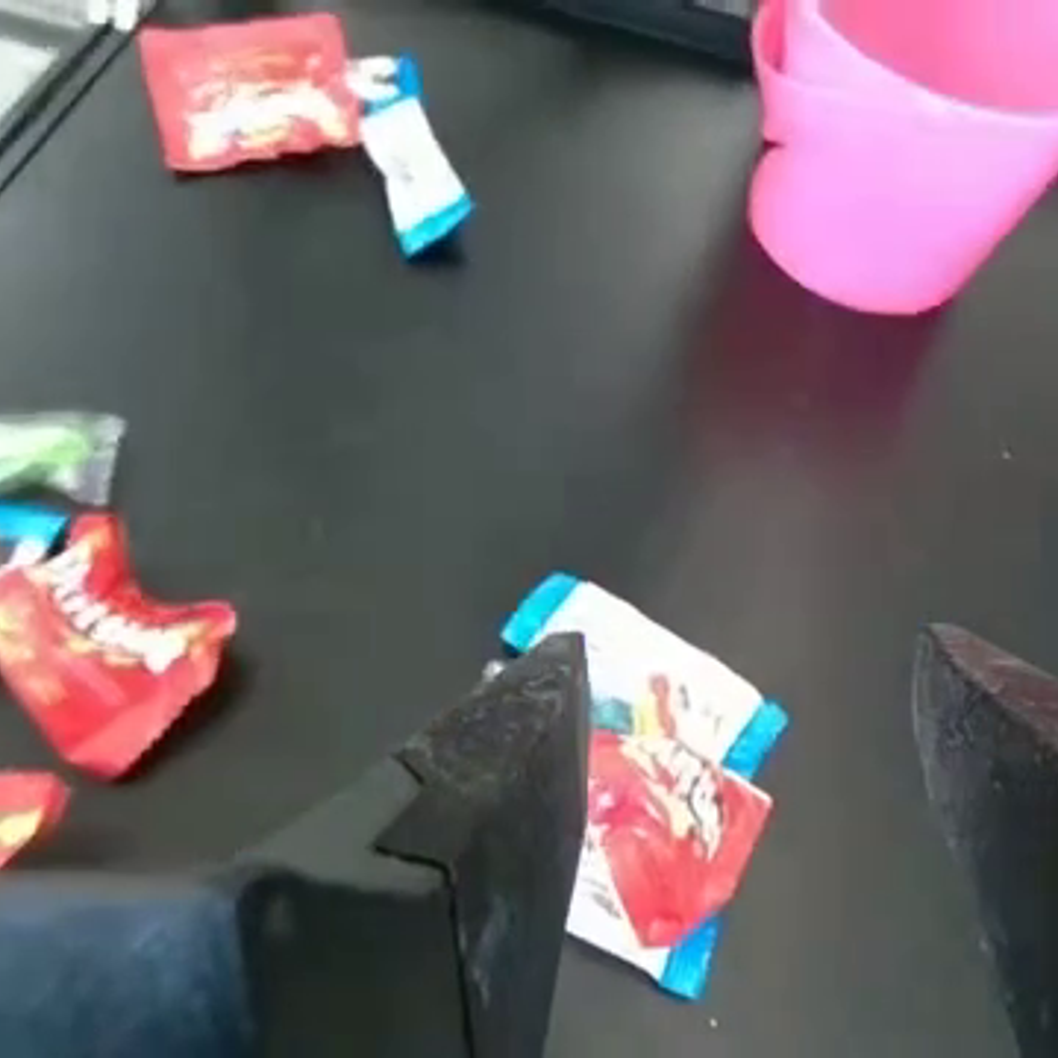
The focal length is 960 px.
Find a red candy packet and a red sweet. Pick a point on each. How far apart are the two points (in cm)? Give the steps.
Red candy packet: pixel (251, 98), depth: about 42.0 cm
Red sweet: pixel (107, 656), depth: about 26.9 cm
Offset across the image: about 22.7 cm
Depth offset = 42.0 - 26.9 = 15.1 cm
Straight-line distance = sqrt(offset across the image^2 + depth offset^2) = sqrt(22.7^2 + 15.1^2) = 27.3 cm
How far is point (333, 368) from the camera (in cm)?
36.6
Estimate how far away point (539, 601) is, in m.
0.323
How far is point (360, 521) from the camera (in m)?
0.333
